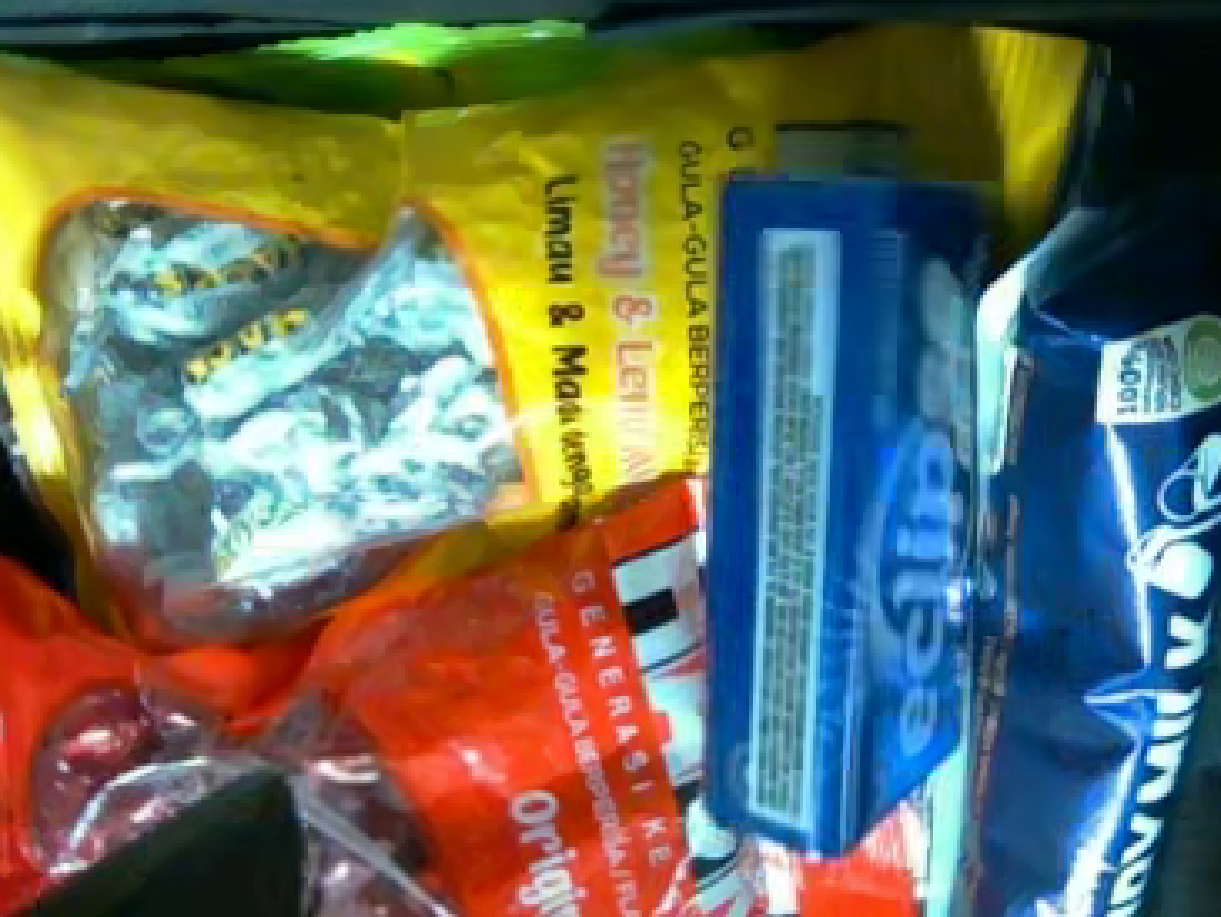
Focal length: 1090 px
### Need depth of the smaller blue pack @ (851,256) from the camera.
The smaller blue pack @ (851,256) sits about 11 cm away.

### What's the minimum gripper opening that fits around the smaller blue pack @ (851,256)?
Looks like 3 cm.

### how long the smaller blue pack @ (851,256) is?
Approximately 8 cm.

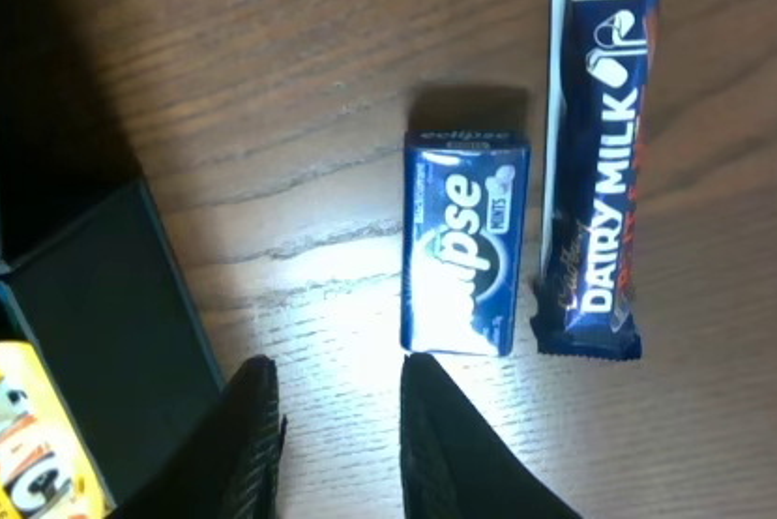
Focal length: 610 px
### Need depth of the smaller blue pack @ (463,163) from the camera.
The smaller blue pack @ (463,163) sits about 19 cm away.

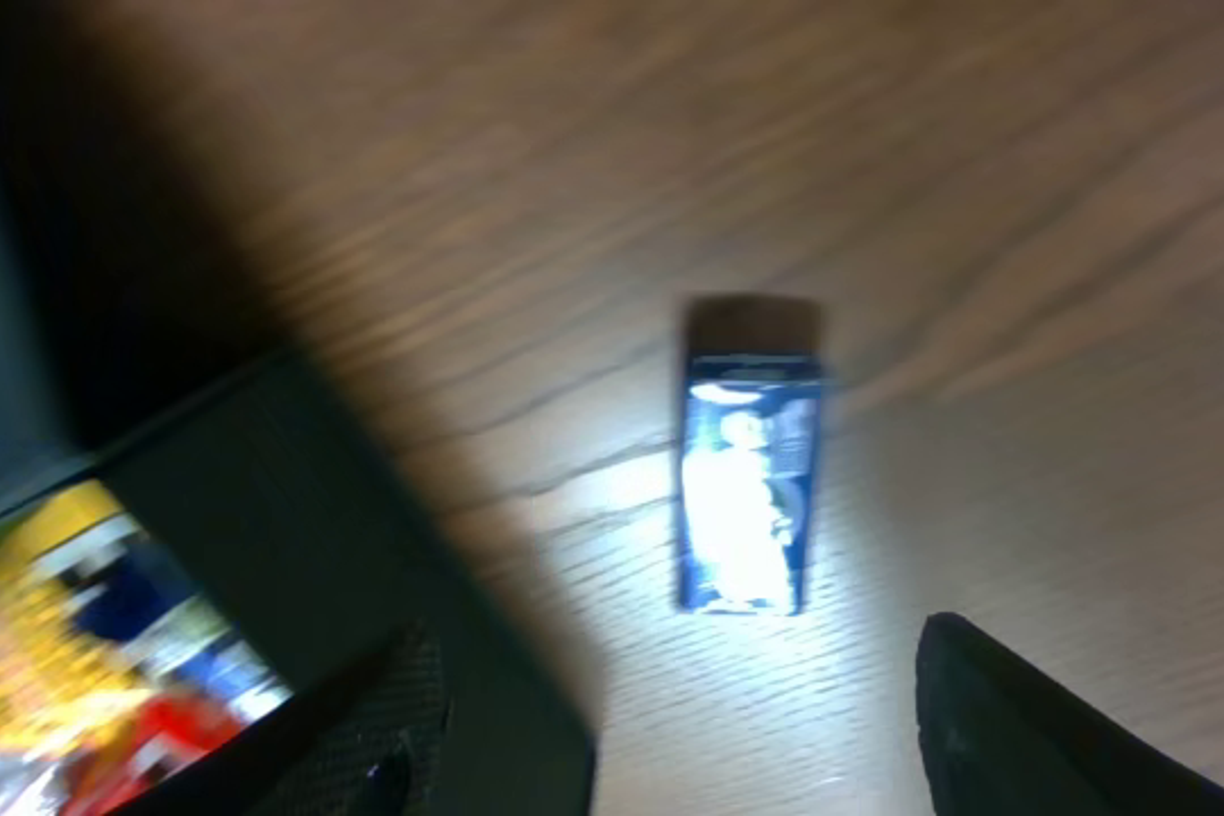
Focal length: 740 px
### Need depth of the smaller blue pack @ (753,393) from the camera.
The smaller blue pack @ (753,393) sits about 19 cm away.

